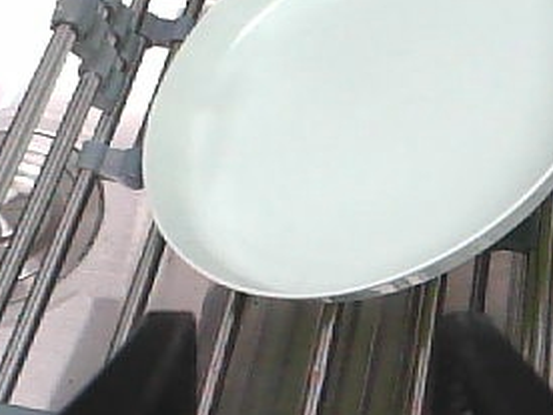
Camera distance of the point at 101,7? 36.3 centimetres.
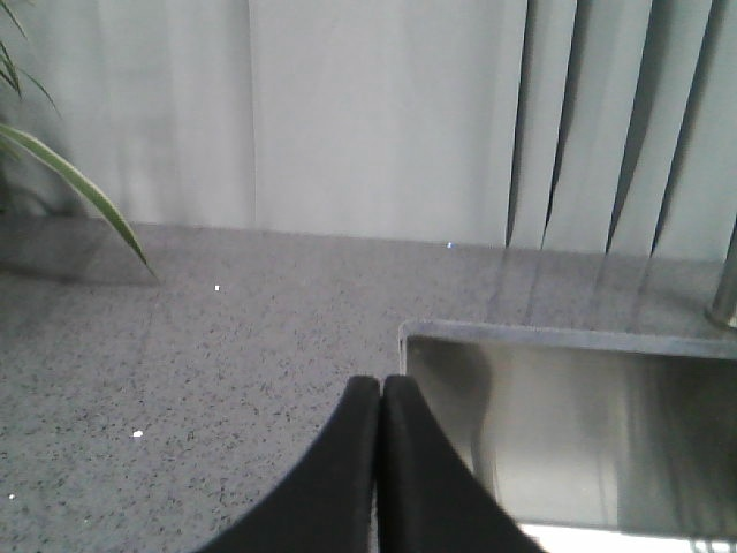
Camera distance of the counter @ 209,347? 40.9 centimetres.
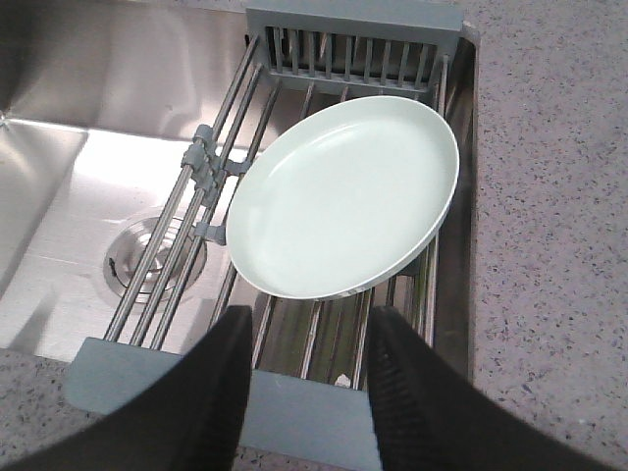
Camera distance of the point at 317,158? 39.8 centimetres.
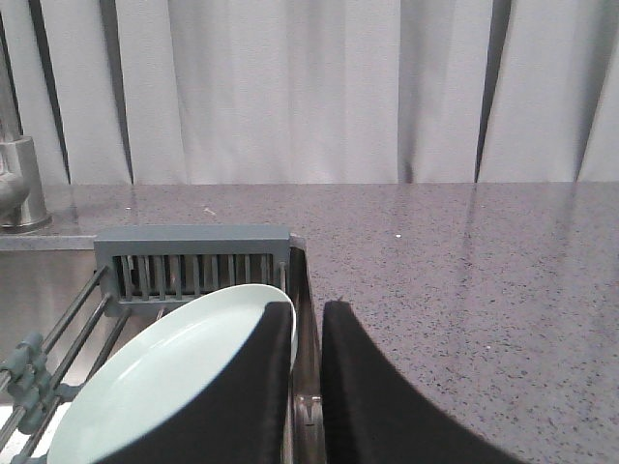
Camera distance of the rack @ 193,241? 46.4 centimetres.
